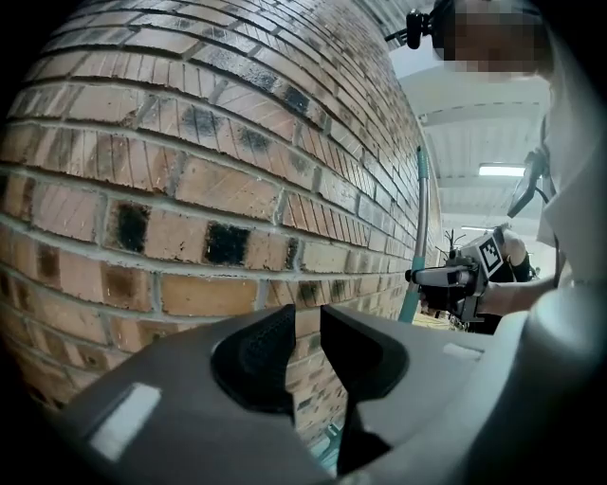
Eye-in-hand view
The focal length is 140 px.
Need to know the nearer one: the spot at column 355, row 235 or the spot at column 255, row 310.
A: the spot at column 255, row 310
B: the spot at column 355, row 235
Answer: A
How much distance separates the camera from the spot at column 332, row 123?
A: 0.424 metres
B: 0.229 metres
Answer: B
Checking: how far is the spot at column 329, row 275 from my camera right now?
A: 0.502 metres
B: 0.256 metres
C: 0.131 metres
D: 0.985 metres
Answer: B
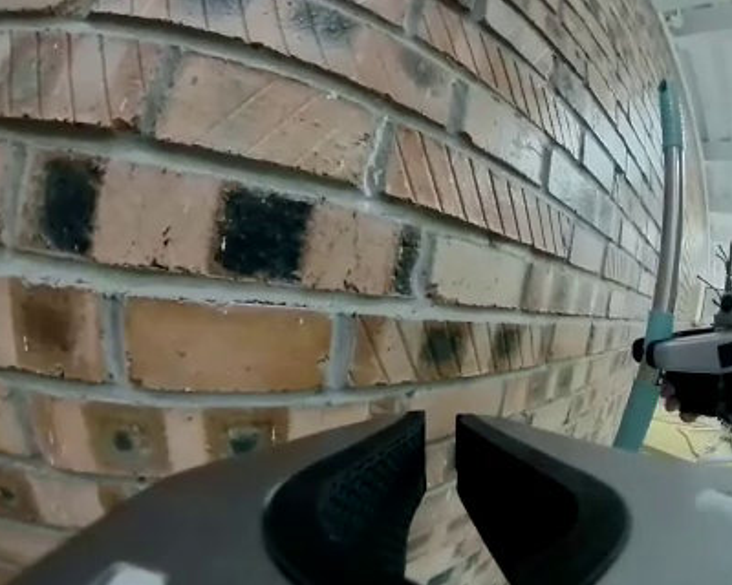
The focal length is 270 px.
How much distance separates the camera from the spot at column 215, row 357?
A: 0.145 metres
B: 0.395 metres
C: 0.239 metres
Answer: A
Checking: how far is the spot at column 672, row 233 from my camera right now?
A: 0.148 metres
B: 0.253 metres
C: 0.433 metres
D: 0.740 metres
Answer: A
